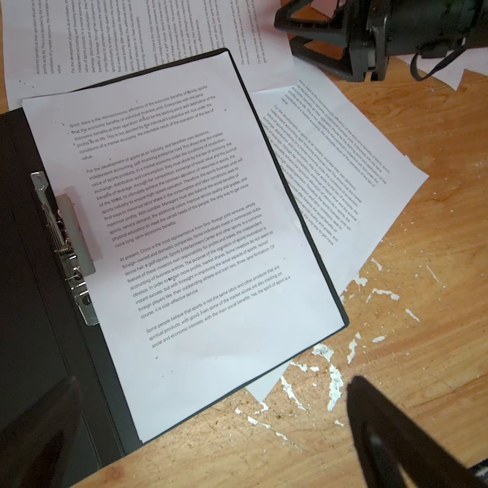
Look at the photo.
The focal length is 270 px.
<question>For the metal clip to stay on its side of the gripper but get farther away, must it move right or left in the camera's view?</question>
<answer>Left</answer>
<question>To centre the metal clip in a zoomed-in view, which direction should the image itself be dragged, left or right?</question>
<answer>Right</answer>
